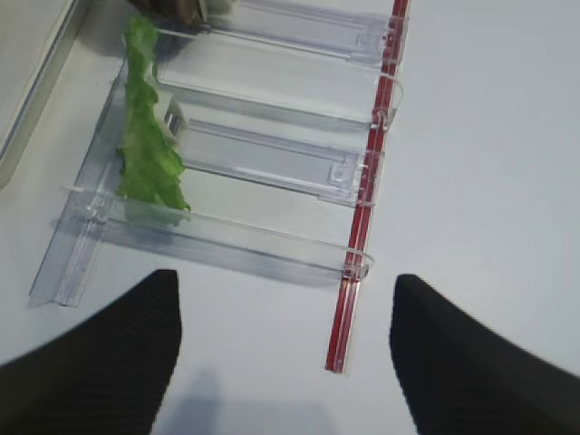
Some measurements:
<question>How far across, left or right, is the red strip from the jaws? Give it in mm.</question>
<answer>In the left-right direction, the red strip is displaced from the claw by 43mm right.</answer>
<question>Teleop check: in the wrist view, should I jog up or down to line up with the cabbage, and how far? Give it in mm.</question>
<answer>The TCP, moving up or down in the tool frame to center on the cabbage, needs to go 19mm up.</answer>
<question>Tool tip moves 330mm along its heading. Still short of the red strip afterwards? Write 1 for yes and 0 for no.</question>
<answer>0</answer>
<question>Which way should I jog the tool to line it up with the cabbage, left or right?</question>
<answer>The cabbage is positioned to the gripper's left.</answer>
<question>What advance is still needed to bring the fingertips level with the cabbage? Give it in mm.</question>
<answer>Along where the gripper points, the separation between its tips and the cabbage is 112mm.</answer>
